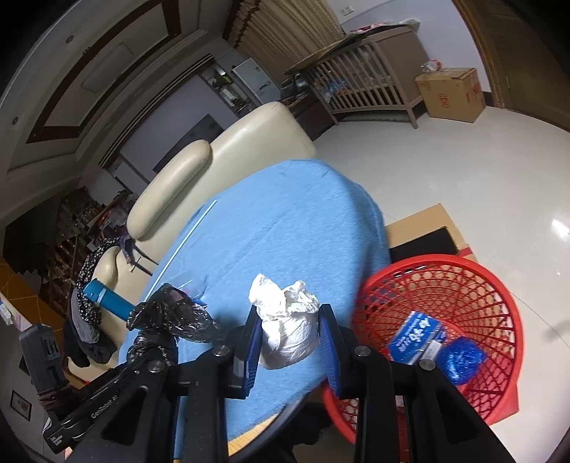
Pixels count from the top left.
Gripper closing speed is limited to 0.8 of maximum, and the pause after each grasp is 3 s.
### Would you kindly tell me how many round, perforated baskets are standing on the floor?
There is one round, perforated basket on the floor.

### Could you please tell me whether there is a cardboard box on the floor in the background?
Yes, there is.

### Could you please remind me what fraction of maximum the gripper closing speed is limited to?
0.8 of maximum.

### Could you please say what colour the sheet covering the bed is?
Blue.

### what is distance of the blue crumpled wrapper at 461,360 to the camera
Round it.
Around 18 cm.

